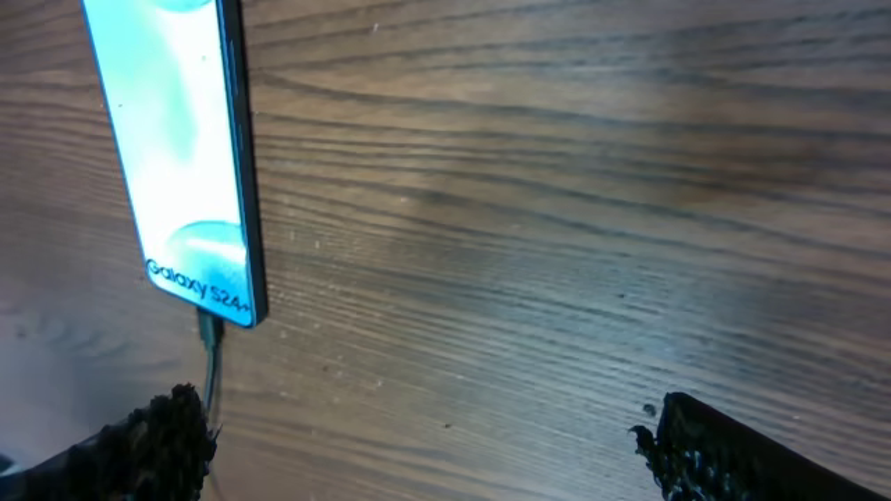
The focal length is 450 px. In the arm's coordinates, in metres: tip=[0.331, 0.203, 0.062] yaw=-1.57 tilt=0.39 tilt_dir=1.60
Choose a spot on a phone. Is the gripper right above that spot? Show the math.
Phone: at (169, 50)
Where the gripper would land: (521, 270)
Offset right in the image ~ -0.136 m
Offset up in the image ~ 0.067 m
Image right, in the arm's axes = (cos(yaw), sin(yaw)) = (cos(-1.57), sin(-1.57)) = (0.001, -1.000)
Image up, in the arm's axes = (-sin(yaw), cos(yaw)) = (1.000, 0.001)
Move = offset right * image right + offset up * image up = -0.136 * (0.001, -1.000) + 0.067 * (1.000, 0.001) = (0.067, 0.136) m
New position = tip + move = (0.331, 0.203) + (0.067, 0.136) = (0.398, 0.339) m
Length of the move = sqrt(0.067**2 + 0.136**2) = 0.152 m
Lined up (within 0.02 m)? 0.152 >= 0.02, so no
